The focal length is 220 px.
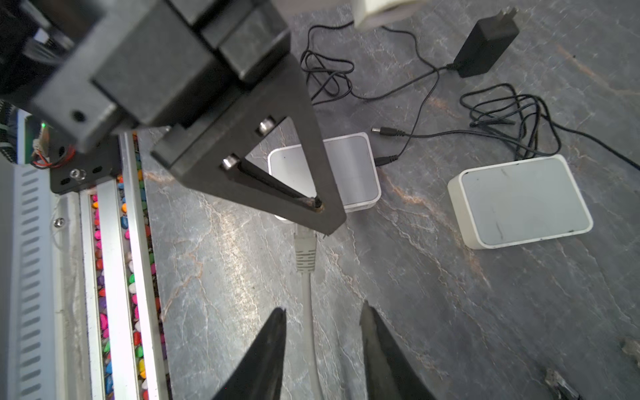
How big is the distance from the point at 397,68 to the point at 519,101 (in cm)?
13.3

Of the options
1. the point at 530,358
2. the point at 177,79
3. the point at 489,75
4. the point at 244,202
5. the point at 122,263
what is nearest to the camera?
the point at 177,79

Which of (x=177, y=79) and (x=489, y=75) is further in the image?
(x=489, y=75)

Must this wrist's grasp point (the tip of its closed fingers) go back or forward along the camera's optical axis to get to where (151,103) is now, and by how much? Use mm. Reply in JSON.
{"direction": "back", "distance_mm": 34}

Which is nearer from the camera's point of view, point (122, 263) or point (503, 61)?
point (122, 263)

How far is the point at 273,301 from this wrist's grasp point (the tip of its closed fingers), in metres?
0.134

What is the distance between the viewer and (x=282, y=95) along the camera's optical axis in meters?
0.084

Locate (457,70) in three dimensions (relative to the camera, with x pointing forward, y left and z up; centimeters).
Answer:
(26.9, -16.0, 13.7)

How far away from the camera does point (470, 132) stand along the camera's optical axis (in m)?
0.239

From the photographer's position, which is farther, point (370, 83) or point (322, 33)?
point (322, 33)

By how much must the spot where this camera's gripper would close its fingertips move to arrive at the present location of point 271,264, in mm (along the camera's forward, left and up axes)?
(126, 50, -16)

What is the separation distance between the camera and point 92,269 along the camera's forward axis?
0.230 meters

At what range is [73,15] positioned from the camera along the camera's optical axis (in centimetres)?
6.9

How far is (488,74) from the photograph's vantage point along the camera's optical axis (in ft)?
0.872

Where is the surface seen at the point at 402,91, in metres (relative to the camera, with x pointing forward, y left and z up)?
(0.265, -0.093, 0.111)

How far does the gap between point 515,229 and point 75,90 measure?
0.906 feet

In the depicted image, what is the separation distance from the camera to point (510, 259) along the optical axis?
0.697 ft

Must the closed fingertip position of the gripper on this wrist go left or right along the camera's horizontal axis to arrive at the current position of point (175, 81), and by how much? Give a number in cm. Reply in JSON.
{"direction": "left", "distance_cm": 3.8}

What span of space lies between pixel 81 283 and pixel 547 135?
0.507m

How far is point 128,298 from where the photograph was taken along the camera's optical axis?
0.222 meters

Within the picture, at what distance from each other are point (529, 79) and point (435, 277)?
0.805 ft

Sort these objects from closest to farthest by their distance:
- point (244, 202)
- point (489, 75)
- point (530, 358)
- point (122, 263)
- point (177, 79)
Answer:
point (177, 79) → point (244, 202) → point (530, 358) → point (122, 263) → point (489, 75)

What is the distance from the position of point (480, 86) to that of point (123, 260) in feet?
1.413

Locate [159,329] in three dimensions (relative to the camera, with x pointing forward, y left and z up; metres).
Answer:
(0.216, 0.158, -0.123)

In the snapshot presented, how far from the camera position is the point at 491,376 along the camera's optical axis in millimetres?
189

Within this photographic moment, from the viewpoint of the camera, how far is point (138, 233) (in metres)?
0.238

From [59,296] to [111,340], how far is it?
7.1cm
